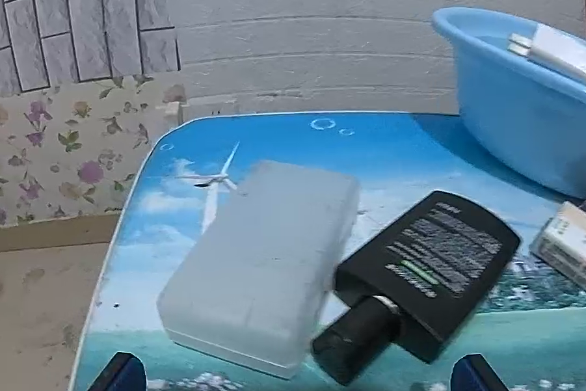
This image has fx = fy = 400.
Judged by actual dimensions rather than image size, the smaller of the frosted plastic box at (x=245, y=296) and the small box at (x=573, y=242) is the small box.
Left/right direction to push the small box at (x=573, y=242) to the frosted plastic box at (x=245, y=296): left.
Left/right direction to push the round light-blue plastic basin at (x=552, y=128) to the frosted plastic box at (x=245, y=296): left.
